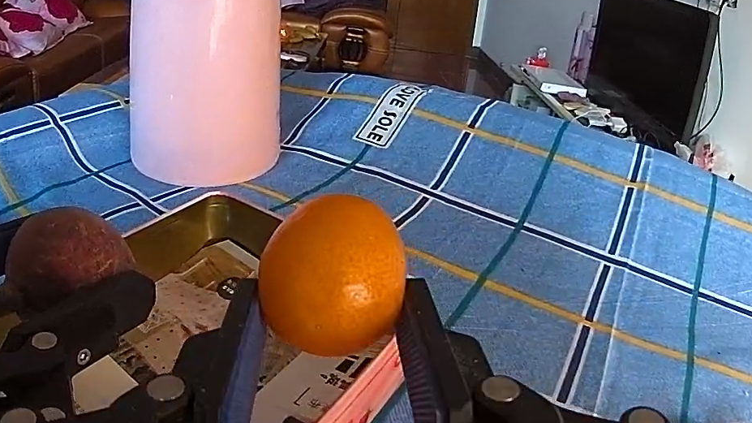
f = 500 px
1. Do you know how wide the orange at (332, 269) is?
3.3 centimeters
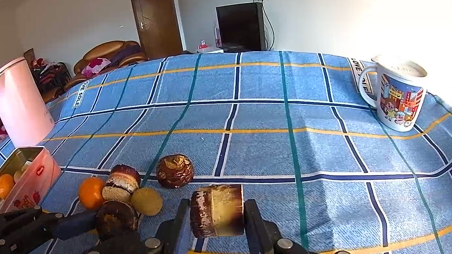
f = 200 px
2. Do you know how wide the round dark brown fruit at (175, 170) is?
3.6 centimeters
